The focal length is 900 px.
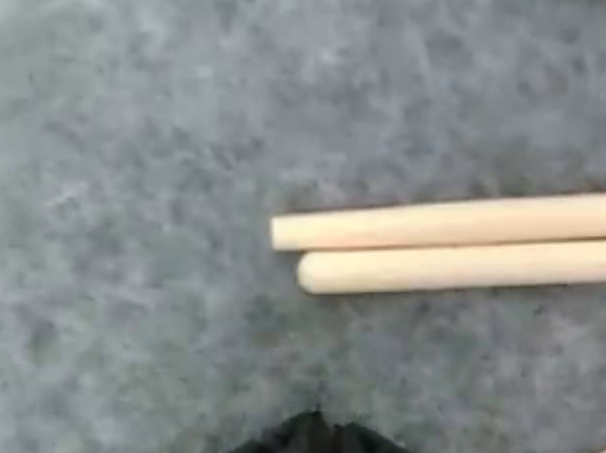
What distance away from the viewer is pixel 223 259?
0.131 metres

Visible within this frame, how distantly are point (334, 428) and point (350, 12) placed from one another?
6.0 centimetres

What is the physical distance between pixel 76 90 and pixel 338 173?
0.124 ft

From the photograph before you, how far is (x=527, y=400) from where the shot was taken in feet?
0.434

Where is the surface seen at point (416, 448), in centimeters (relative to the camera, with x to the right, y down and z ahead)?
(1.7, 3.3, 13.2)

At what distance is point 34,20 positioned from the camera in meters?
0.129

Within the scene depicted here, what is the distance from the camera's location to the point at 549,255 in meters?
0.129

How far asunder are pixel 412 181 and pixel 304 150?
0.016m

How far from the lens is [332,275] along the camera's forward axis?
12.8 cm

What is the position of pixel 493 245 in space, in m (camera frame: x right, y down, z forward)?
(0.028, 0.003, 0.129)

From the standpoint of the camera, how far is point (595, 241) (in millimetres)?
129

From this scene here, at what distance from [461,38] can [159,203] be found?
0.161 feet

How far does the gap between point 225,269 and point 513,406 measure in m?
0.048

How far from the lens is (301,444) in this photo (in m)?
0.117

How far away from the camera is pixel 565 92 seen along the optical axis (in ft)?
0.429

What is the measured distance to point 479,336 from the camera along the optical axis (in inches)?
5.19

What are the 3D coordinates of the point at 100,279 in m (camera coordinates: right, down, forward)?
(-0.029, 0.008, 0.130)
